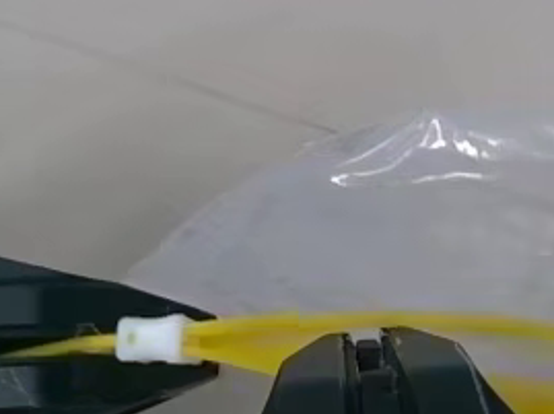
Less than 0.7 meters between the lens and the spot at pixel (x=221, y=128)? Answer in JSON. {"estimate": true}
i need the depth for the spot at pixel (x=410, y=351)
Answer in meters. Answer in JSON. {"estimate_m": 0.080}
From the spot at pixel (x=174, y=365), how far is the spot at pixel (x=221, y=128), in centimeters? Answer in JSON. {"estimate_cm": 16.4}
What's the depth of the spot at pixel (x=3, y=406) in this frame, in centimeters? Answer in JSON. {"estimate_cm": 13.0}
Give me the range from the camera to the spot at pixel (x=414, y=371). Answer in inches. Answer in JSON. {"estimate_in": 3.0}
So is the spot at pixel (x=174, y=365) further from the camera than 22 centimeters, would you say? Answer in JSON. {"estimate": false}
